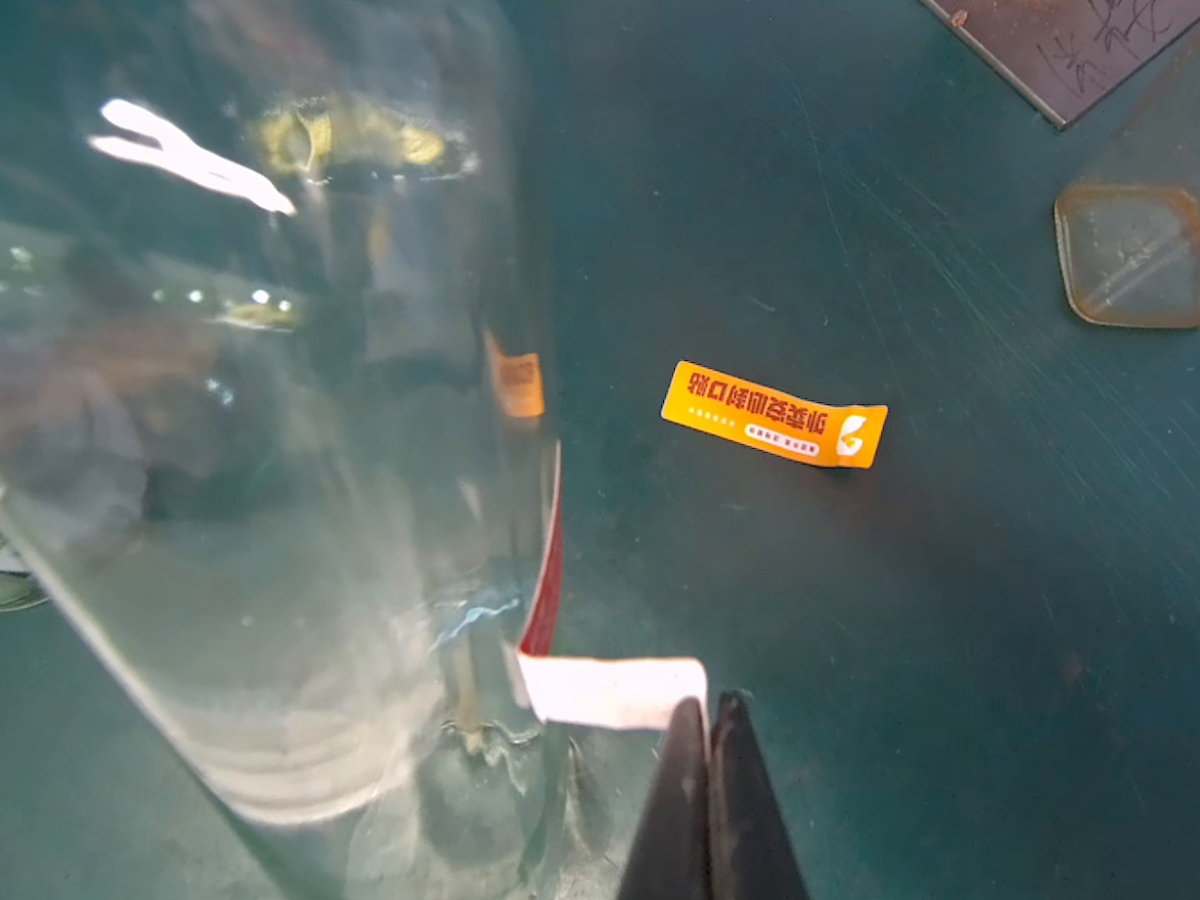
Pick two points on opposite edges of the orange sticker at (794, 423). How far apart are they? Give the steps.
Actual size: about 7.5 cm
Endpoints: (667, 395), (877, 442)
Size in pixels = sqrt((877 - 667)^2 + (442 - 395)^2) = 215 px
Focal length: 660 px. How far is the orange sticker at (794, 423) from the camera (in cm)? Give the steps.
Depth = focal length * actual size / size in pixels = 660 * 7.5 / 215 = 23.0 cm
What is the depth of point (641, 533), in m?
0.225
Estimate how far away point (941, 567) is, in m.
0.219
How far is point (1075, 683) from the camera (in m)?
0.207
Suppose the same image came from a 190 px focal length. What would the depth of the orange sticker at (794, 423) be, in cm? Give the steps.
Depth = focal length * actual size / size in pixels = 190 * 7.5 / 215 = 6.6 cm
